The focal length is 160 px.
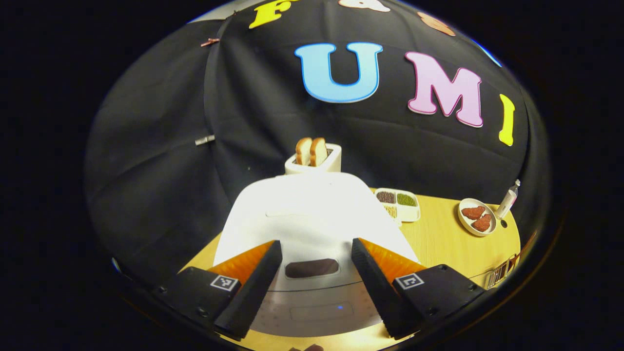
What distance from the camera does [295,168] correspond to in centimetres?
40.2

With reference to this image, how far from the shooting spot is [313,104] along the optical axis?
20.97 inches

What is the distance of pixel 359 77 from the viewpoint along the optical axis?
42.3cm

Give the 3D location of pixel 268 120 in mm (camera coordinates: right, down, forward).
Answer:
(-190, -288, 611)

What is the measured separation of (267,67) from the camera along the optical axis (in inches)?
18.85

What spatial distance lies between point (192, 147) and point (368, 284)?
0.84 m

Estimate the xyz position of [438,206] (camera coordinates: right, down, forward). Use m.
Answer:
(0.458, 0.116, 0.424)

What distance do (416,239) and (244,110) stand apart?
2.803 feet

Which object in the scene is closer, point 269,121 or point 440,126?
point 440,126

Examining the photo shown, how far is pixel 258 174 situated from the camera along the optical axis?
2.540ft

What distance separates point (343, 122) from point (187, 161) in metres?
0.74

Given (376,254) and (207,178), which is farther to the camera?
(207,178)

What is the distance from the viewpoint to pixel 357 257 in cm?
12.7

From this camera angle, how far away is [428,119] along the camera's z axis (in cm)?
40.9

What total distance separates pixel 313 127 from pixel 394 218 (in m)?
0.47

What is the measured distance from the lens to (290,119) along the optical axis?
23.11 inches

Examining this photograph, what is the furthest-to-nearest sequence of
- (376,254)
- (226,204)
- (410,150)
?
(226,204), (410,150), (376,254)

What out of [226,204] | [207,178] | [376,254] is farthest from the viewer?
[226,204]

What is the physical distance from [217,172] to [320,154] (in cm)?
63.3

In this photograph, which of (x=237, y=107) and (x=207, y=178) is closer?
(x=237, y=107)

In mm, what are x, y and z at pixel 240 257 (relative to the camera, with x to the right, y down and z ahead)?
(-61, 75, 105)

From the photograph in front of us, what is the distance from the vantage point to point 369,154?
56.1cm

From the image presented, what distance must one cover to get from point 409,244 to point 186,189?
93.7 centimetres
